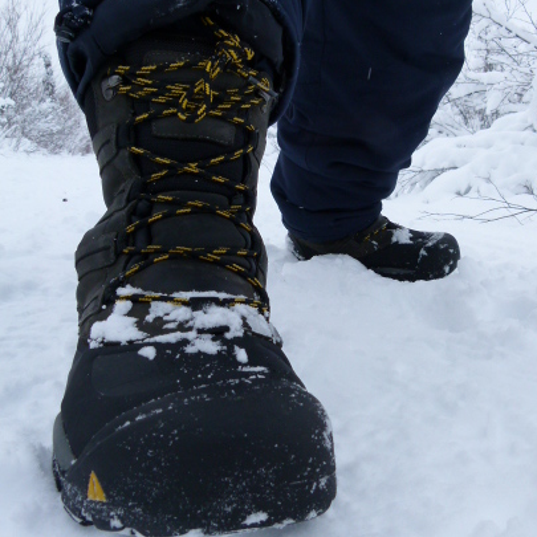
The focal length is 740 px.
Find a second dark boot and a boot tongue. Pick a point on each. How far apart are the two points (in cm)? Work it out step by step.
Second dark boot: pixel (390, 251), depth ≈ 87.5 cm
Boot tongue: pixel (191, 184), depth ≈ 47.2 cm
Difference in the image plane ≈ 16.7 cm
Depth difference = 87.5 - 47.2 = 40.3 cm
Distance = sqrt(difference in the image plane^2 + depth difference^2) = sqrt(16.7^2 + 40.3^2) = 43.6 cm
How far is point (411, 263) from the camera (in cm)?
86.4
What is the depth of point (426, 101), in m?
0.838
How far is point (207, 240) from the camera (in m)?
0.461
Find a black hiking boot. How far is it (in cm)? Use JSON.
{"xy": [184, 309], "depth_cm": 42.7}
